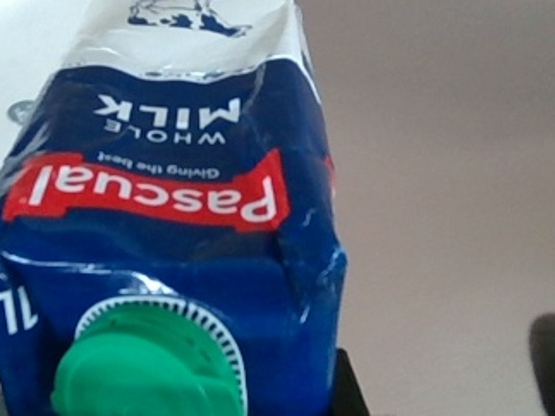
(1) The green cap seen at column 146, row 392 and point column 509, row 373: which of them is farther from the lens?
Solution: I'd go with point column 509, row 373.
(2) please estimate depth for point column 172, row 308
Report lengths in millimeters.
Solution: It's roughly 118 millimeters from the lens.
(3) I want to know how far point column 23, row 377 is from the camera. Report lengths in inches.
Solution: Maybe 4.9 inches.
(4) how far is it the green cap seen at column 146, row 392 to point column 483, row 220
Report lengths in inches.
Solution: Just about 14.5 inches.
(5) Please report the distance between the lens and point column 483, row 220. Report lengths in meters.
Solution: It's 0.449 meters away.
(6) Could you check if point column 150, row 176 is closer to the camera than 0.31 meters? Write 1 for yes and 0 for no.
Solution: 1
